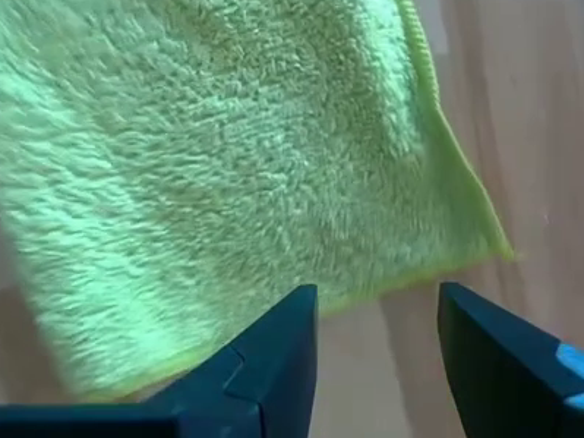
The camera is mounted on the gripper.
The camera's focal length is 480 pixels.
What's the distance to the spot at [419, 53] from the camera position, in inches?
Depth: 6.3 inches.
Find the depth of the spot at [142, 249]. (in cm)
It's about 16.4 centimetres away.
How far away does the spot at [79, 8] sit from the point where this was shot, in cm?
Close to 16.0 centimetres.
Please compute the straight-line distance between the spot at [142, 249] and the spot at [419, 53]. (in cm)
About 11.5 centimetres apart.
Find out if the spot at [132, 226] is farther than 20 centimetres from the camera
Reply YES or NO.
NO
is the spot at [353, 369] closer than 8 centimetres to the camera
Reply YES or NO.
NO
